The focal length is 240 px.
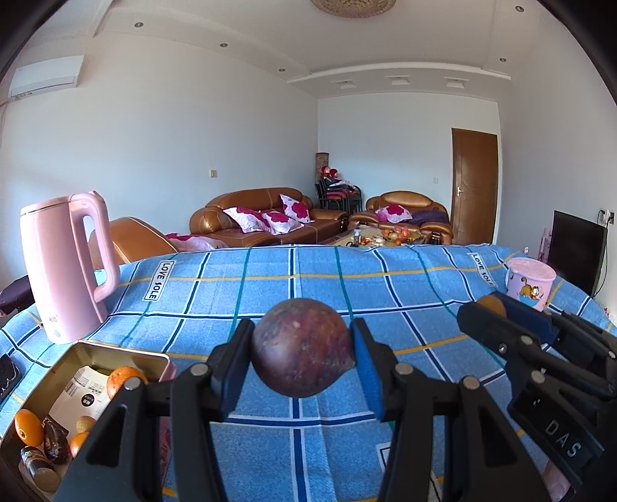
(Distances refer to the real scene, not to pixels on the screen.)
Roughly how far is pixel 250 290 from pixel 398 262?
0.256 m

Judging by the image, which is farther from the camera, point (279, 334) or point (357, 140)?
point (357, 140)

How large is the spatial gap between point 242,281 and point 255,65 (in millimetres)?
3727

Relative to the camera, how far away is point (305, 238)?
8.513 ft

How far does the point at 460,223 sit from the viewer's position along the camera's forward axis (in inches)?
134.92

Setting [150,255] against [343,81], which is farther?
[343,81]

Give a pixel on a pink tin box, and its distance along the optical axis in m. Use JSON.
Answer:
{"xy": [127, 353], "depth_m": 0.172}

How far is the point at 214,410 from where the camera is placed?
0.207 feet

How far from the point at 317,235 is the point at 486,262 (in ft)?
8.017

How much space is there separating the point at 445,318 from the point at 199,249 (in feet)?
4.341

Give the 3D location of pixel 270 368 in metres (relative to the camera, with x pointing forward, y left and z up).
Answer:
(0.093, 0.013, -0.044)

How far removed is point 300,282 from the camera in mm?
360

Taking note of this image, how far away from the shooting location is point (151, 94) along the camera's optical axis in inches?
61.89

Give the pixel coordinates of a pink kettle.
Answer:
(64,263)

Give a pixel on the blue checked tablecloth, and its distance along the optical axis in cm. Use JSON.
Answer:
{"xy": [347, 278], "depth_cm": 37.2}

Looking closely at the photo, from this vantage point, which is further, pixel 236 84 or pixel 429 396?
pixel 236 84

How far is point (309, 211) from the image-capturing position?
3.499 meters

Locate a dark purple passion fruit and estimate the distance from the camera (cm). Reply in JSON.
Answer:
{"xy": [303, 348], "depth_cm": 9.2}

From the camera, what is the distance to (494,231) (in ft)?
10.264

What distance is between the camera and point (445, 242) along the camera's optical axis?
2744mm

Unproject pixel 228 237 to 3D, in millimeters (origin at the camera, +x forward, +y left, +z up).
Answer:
(2019, 648, 239)
